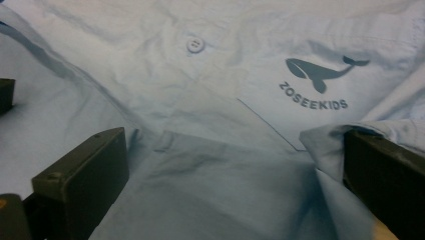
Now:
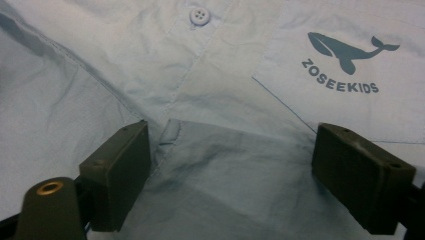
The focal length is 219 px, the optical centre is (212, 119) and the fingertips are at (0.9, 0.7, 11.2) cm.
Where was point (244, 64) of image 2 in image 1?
[231, 86]
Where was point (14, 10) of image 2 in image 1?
[43, 40]
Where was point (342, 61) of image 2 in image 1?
[314, 82]
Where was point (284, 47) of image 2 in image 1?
[264, 73]
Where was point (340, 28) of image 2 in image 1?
[314, 52]
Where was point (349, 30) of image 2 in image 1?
[322, 53]
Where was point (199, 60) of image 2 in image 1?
[193, 82]
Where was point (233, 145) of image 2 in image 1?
[217, 155]
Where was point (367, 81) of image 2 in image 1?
[337, 98]
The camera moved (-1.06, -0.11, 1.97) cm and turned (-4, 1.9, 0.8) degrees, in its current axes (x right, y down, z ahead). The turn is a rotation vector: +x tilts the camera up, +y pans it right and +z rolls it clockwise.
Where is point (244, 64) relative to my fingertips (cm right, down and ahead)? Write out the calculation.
Same point in image 1: (231, 86)
Lens distortion: small
Without the rotation = (231, 86) rotated by (4, -1.9, -0.8) degrees = (223, 70)
Disparity in x = 223 − 244 = -21 px
Pixels from centre = 223 − 212 = 11 px
Depth = (focal length × move right − pixels from centre × move ahead) / disparity = (219 × (-1.06) − 11 × 1.97) / (-21) = (-232.14 − 21.67) / (-21) = -253.81 / (-21) = 12.1 cm
Right of the camera = (x − centre x) × depth / focal length = (244 − 212) × 12.1 / 219 = 1.8 cm
Down from the camera = (y − centre y) × depth / focal length = (64 − 119) × 12.1 / 219 = -3.0 cm
From the fingertips = (right, down, depth) − fingertips = (1.8, -3.0, 12.1) − (0.9, 0.7, 11.2) = (0.9, -3.7, 0.9) cm
Between the fingers? no
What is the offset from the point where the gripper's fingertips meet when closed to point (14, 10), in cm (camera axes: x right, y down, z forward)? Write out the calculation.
Same point in image 1: (43, 40)
Lens distortion: small
Without the rotation = (43, 40) rotated by (4, -1.9, -0.8) degrees = (25, 22)
Disparity in y = 22 − 10 = 12 px
Pixels from centre = 22 − 119 = -97 px
Depth = (focal length × move down − pixels from centre × move ahead) / disparity = (219 × (-0.11) − (-97) × 1.97) / 12 = (-24.09 − (-191.09)) / 12 = 167 / 12 = 13.9 cm
Right of the camera = (x − centre x) × depth / focal length = (14 − 212) × 13.9 / 219 = -12.6 cm
Down from the camera = (y − centre y) × depth / focal length = (10 − 119) × 13.9 / 219 = -6.9 cm
From the fingertips = (right, down, depth) − fingertips = (-12.6, -6.9, 13.9) − (0.9, 0.7, 11.2) = (-13.5, -7.6, 2.7) cm
Between the fingers? no
